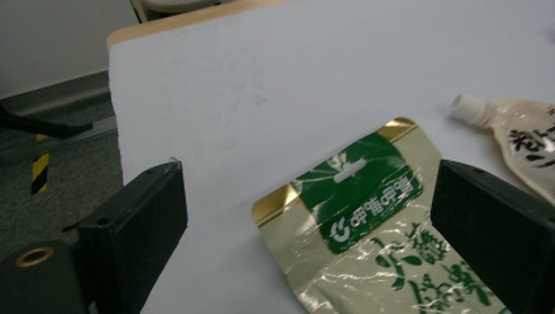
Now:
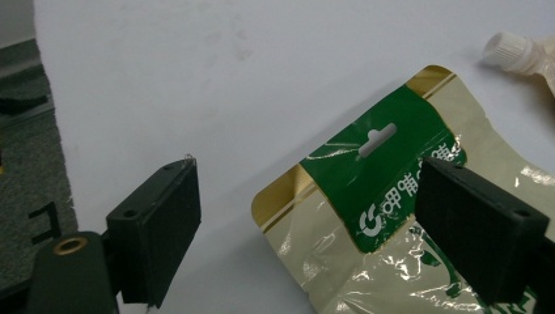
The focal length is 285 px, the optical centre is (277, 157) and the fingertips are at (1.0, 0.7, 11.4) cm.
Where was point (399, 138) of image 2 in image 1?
[368, 170]
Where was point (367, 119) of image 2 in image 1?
[343, 155]
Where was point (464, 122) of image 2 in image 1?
[422, 161]
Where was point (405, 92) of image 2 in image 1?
[375, 136]
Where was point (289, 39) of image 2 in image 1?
[297, 91]
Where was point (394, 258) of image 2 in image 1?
[356, 259]
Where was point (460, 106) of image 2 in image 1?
[420, 149]
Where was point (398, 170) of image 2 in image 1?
[365, 194]
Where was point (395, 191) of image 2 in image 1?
[362, 210]
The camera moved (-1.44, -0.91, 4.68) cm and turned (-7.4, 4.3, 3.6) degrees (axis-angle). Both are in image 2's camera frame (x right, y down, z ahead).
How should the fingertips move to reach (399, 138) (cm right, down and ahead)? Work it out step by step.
Match in image 1: (368, 170)
Lens distortion: small
Without the rotation = (368, 170) rotated by (7.4, -4.3, -3.6) degrees = (345, 128)
Parallax in x = 345 - 399 = -54 px
Pixels from centre = 345 - 277 = 68 px
Depth = (focal length * move right - pixels from centre * move ahead) / parallax = (285 * (-1.44) - 68 * 4.68) / (-54) = (-410.4 - 318.24) / (-54) = -728.64 / (-54) = 13.5 cm
Right of the camera = (x - centre x) * depth / focal length = (399 - 277) * 13.5 / 285 = 5.8 cm
Down from the camera = (y - centre y) * depth / focal length = (138 - 157) * 13.5 / 285 = -0.9 cm
Offset = (right, down, depth) - fingertips = (5.8, -0.9, 13.5) - (1.0, 0.7, 11.4) = (4.8, -1.6, 2.1) cm
Between the fingers? no
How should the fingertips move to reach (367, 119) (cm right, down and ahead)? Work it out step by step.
Match in image 1: (343, 155)
Lens distortion: small
Without the rotation = (343, 155) rotated by (7.4, -4.3, -3.6) degrees = (320, 115)
Parallax in x = 320 - 367 = -47 px
Pixels from centre = 320 - 277 = 43 px
Depth = (focal length * move right - pixels from centre * move ahead) / parallax = (285 * (-1.44) - 43 * 4.68) / (-47) = (-410.4 - 201.24) / (-47) = -611.64 / (-47) = 13.0 cm
Right of the camera = (x - centre x) * depth / focal length = (367 - 277) * 13.0 / 285 = 4.1 cm
Down from the camera = (y - centre y) * depth / focal length = (119 - 157) * 13.0 / 285 = -1.7 cm
Offset = (right, down, depth) - fingertips = (4.1, -1.7, 13.0) - (1.0, 0.7, 11.4) = (3.1, -2.4, 1.6) cm
Between the fingers? no
